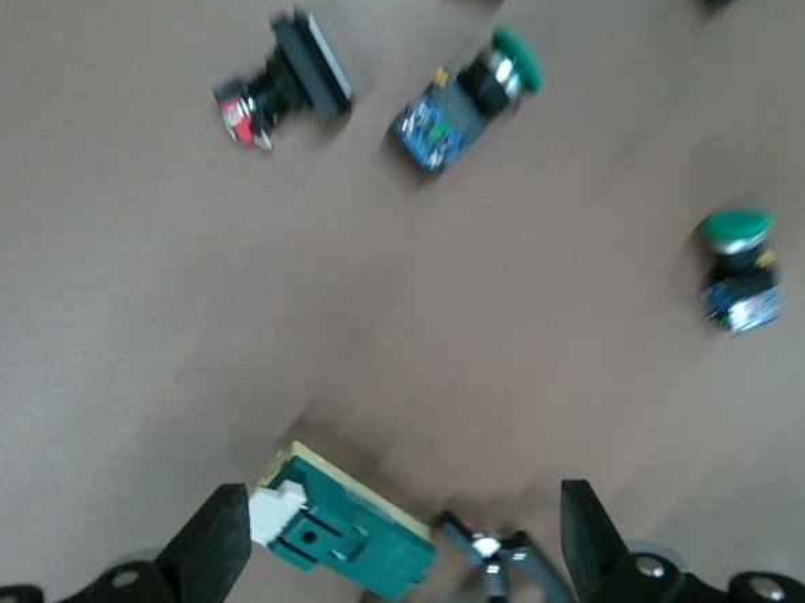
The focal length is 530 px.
the dark-green load switch height off gripper centerline, wrist view (cm): 7.9 down
viewer distance to the dark-green load switch (cm): 29.9
the dark-green load switch sideways correction (cm): 5.8 to the left
